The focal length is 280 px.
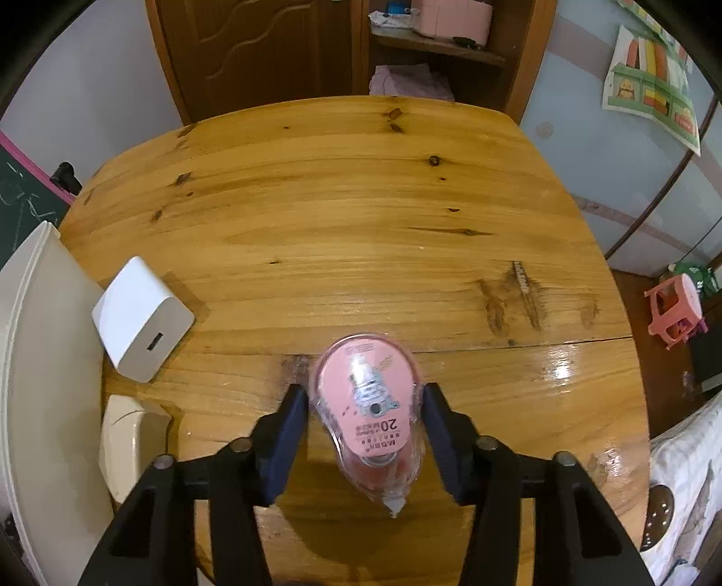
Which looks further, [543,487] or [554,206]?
[554,206]

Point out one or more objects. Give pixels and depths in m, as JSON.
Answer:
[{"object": "white charger block", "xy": [140, 322], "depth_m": 0.106}, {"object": "wooden table", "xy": [361, 226], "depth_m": 0.168}]

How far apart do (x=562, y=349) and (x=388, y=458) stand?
0.118 meters

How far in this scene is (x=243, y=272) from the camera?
15.4 centimetres

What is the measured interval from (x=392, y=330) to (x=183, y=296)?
0.129 meters

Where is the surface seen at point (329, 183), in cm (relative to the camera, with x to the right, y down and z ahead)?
(-2.6, -9.8, 18.6)

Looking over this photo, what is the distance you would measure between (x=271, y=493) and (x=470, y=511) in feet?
0.305

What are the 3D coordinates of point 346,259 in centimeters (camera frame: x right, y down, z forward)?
(-1.1, -3.3, 15.7)

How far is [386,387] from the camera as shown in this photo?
109 millimetres

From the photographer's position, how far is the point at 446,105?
25.8cm

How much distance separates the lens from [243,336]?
0.138m

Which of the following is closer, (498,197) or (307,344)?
(307,344)

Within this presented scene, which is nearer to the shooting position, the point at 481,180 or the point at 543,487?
the point at 543,487

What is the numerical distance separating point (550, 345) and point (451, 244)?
0.281 ft

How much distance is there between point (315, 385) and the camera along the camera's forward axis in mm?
112

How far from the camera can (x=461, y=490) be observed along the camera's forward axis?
6.5 centimetres

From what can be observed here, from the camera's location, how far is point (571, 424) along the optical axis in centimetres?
11.5

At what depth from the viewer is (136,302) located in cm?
11.1
